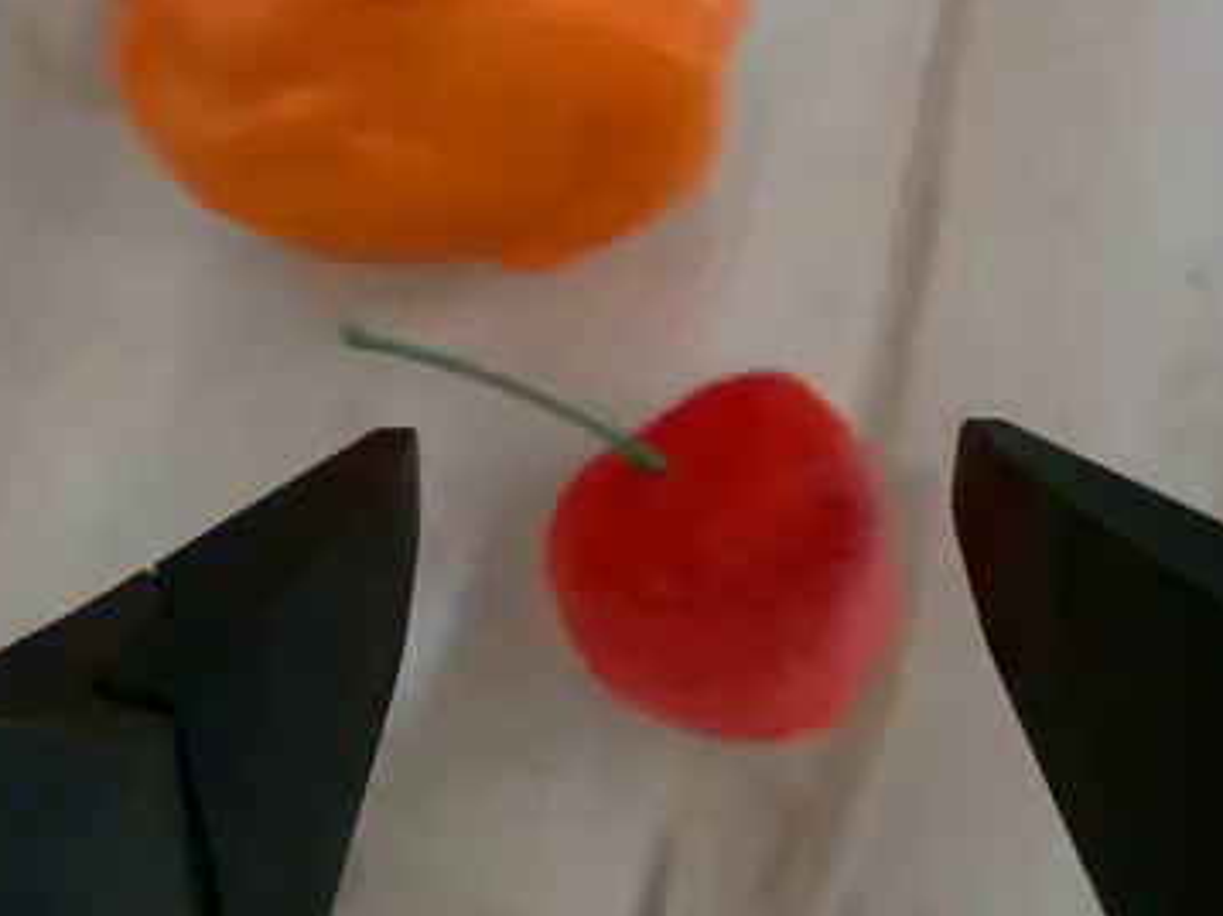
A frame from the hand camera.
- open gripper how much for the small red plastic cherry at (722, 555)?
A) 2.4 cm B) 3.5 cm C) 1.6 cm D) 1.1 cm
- B
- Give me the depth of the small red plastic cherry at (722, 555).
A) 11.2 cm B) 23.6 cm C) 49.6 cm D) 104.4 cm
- A
